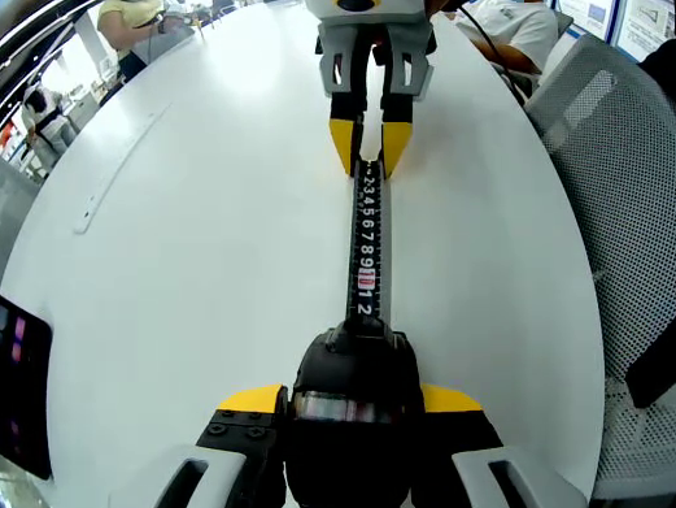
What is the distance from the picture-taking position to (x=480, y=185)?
0.707ft

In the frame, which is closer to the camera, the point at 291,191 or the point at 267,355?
the point at 267,355

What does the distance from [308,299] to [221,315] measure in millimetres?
69

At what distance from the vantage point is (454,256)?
188mm

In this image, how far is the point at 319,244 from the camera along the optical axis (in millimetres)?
207

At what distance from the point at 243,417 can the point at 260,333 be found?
10.2 centimetres

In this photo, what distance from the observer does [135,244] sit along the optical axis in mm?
239

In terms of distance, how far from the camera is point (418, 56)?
157 millimetres

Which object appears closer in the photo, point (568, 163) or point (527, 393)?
point (527, 393)

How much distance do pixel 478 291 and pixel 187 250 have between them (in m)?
0.242

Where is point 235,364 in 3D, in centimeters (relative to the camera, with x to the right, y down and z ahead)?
(-7.2, 7.6, 17.1)

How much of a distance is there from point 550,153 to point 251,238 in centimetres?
35.5

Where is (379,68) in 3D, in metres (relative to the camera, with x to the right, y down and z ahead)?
(0.056, -0.275, 0.335)

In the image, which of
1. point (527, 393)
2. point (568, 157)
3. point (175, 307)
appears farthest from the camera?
point (568, 157)

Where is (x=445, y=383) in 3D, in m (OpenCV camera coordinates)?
(0.067, 0.082, 0.150)

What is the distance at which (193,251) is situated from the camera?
221 millimetres

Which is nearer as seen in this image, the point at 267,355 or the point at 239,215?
the point at 267,355

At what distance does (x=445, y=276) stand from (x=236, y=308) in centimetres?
15.3

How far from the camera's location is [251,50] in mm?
488

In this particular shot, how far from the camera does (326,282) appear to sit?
0.630 ft

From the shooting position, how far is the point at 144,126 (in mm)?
388

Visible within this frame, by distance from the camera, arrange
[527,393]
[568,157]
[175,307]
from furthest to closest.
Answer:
[568,157]
[175,307]
[527,393]

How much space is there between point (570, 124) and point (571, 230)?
15.2 centimetres
